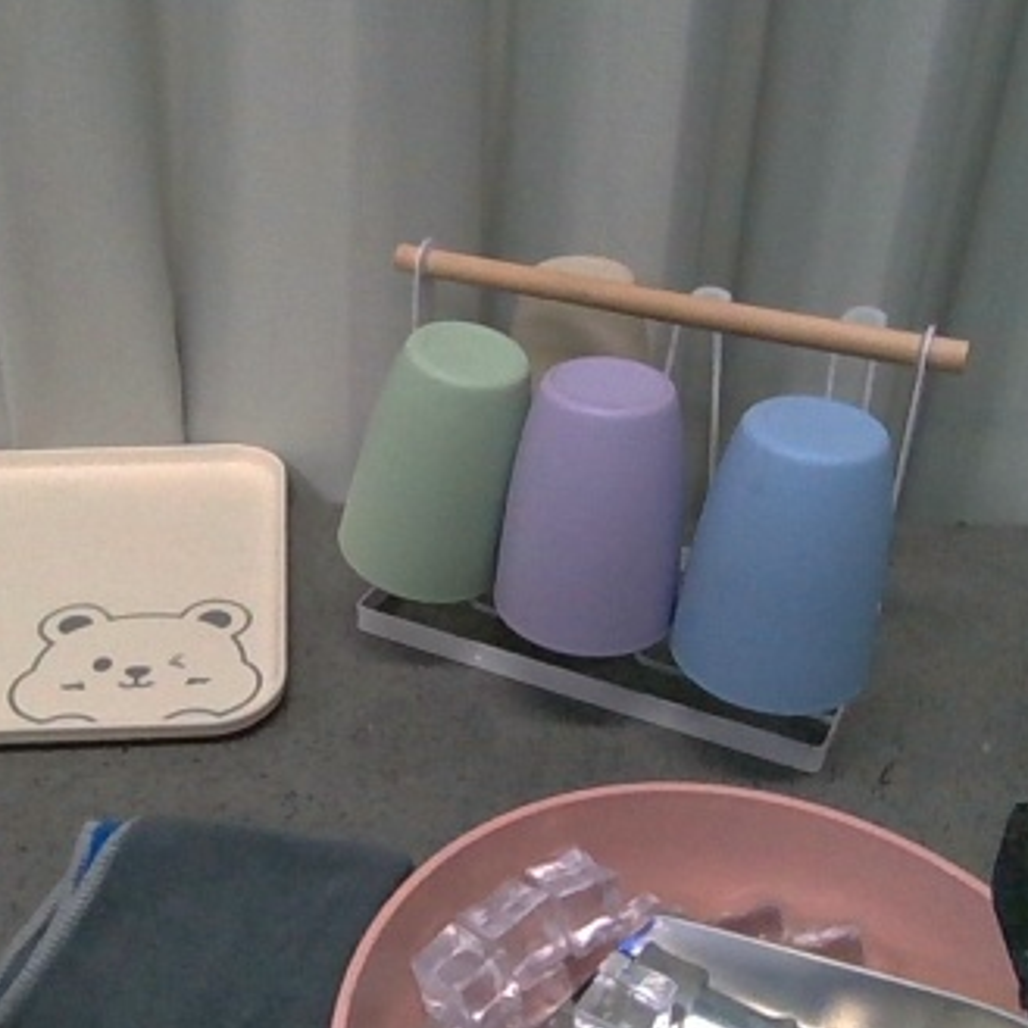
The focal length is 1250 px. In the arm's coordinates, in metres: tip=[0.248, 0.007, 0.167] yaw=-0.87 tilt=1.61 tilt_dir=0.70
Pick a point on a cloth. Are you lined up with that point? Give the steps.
Cloth: at (157, 1007)
Going straight down, the gripper lands: below the image
Gap right in the image ~ -0.082 m
Gap up in the image ~ 0.219 m
Image right, in the arm's axes = (cos(yaw), sin(yaw)) = (cos(-0.87), sin(-0.87)) = (0.645, -0.764)
Image up, in the arm's axes = (-sin(yaw), cos(yaw)) = (0.764, 0.645)
Move = gap right * image right + gap up * image up = -0.082 * (0.645, -0.764) + 0.219 * (0.764, 0.645) = (0.114, 0.204) m
Target = tip + move = (0.248, 0.007) + (0.114, 0.204) = (0.362, 0.211) m
Distance to move = sqrt(0.114**2 + 0.204**2) = 0.234 m
Lined up (within 0.02 m)? 0.234 >= 0.02, so no
